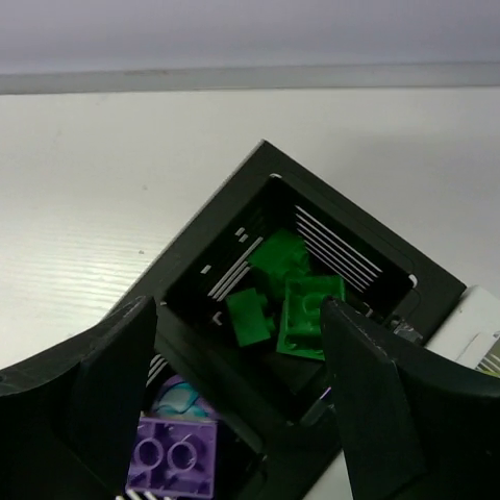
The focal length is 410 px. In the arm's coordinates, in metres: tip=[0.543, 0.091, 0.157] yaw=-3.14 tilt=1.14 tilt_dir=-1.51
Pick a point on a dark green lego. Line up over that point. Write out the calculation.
Dark green lego: pixel (247, 304)
Spot straight below the gripper: (261, 328)
Error right in the image ~ -0.007 m
Error up in the image ~ 0.014 m
Image right, in the arm's axes = (cos(yaw), sin(yaw)) = (cos(-3.14), sin(-3.14)) = (-1.000, -0.002)
Image up, in the arm's axes = (-sin(yaw), cos(yaw)) = (0.002, -1.000)
Move = error right * image right + error up * image up = -0.007 * (-1.000, -0.002) + 0.014 * (0.002, -1.000) = (0.007, -0.014) m
New position = tip + move = (0.543, 0.091) + (0.007, -0.014) = (0.550, 0.077) m
Distance to move = sqrt(0.007**2 + (-0.014)**2) = 0.016 m
Already lined up (within 0.02 m)? 0.016 < 0.02, so yes
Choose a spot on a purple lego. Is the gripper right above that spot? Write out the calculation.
Purple lego: pixel (173, 457)
Spot straight below the gripper: (261, 328)
Error right in the image ~ -0.037 m
Error up in the image ~ -0.062 m
Image right, in the arm's axes = (cos(yaw), sin(yaw)) = (cos(-3.14), sin(-3.14)) = (-1.000, -0.002)
Image up, in the arm's axes = (-sin(yaw), cos(yaw)) = (0.002, -1.000)
Move = error right * image right + error up * image up = -0.037 * (-1.000, -0.002) + (-0.062) * (0.002, -1.000) = (0.037, 0.062) m
New position = tip + move = (0.543, 0.091) + (0.037, 0.062) = (0.580, 0.153) m
Distance to move = sqrt(0.037**2 + 0.062**2) = 0.072 m
Lined up (within 0.02 m)? 0.072 >= 0.02, so no
